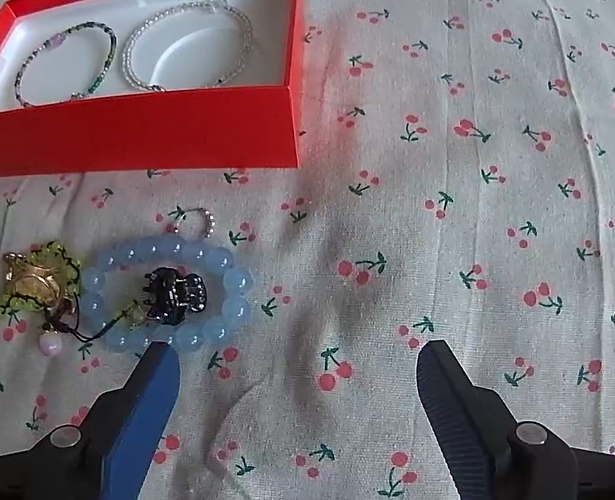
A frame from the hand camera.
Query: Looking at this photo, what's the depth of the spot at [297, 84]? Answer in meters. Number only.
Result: 0.174
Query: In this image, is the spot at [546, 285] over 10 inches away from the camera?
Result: No.
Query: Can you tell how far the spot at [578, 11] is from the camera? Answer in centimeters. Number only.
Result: 21.8
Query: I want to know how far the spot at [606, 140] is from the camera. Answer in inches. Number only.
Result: 7.3
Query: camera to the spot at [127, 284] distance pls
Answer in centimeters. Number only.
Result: 18.1
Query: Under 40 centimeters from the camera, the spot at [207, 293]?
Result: Yes.
